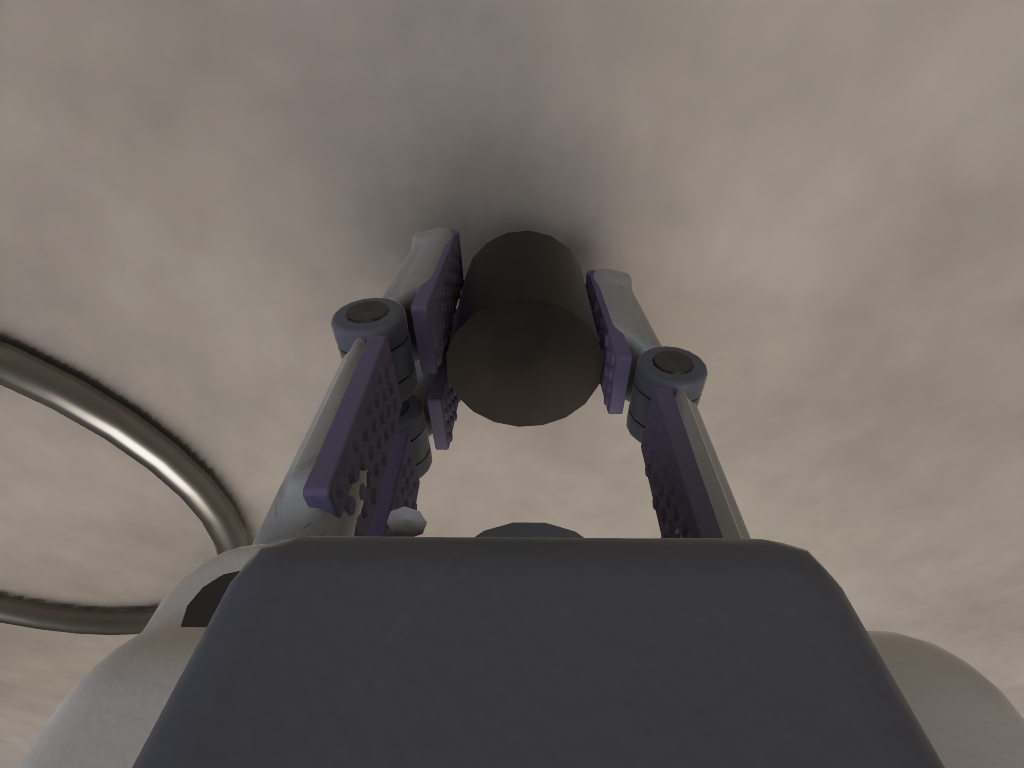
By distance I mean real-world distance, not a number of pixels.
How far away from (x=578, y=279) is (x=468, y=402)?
47mm

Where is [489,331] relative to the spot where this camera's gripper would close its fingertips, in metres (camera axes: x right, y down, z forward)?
(-0.009, 0.005, -0.024)

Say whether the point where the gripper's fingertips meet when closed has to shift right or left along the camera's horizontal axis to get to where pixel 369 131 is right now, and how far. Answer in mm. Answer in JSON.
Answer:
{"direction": "left", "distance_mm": 48}

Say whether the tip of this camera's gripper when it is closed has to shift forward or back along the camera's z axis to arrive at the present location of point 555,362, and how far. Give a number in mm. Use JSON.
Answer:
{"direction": "back", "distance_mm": 19}

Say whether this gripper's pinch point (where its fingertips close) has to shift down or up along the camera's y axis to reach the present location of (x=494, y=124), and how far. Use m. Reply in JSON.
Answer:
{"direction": "up", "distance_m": 0.062}

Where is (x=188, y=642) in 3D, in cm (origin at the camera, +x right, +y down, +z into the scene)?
(-2.9, 2.3, 4.1)

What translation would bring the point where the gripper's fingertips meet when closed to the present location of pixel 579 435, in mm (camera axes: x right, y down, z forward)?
(29, 42, 85)

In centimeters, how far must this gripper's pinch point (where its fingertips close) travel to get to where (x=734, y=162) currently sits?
8.6

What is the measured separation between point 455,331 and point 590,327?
3.3 centimetres

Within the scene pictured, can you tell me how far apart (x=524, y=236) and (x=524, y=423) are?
0.06m

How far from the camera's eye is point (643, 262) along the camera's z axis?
0.16 meters

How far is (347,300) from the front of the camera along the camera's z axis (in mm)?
174

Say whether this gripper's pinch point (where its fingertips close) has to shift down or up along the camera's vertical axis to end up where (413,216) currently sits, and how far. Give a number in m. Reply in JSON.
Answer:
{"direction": "up", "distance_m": 0.040}

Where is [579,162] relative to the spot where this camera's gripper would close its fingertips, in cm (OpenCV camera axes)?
(1.8, -5.3, 1.2)

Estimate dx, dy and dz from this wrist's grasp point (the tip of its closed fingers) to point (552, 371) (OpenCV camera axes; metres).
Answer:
(0.007, 0.014, -0.017)

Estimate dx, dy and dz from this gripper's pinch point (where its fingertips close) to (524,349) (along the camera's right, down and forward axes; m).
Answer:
(-0.001, 0.009, -0.021)

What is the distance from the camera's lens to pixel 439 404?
11.2cm

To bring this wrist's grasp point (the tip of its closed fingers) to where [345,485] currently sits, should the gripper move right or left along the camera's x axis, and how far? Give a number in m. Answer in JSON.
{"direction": "left", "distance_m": 0.026}

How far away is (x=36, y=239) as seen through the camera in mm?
161

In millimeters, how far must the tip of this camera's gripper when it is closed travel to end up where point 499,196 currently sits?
50
